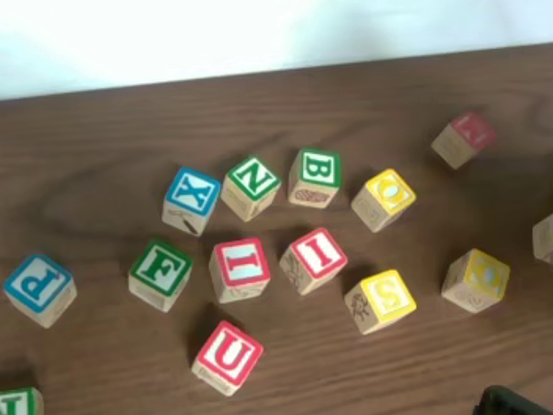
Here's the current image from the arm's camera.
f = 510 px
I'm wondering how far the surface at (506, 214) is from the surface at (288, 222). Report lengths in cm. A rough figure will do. 19 cm
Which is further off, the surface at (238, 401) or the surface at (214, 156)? the surface at (214, 156)
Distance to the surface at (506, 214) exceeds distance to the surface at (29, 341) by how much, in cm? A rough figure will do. 15 cm
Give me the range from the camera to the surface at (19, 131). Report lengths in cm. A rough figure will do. 36 cm
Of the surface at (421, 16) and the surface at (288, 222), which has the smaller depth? the surface at (288, 222)
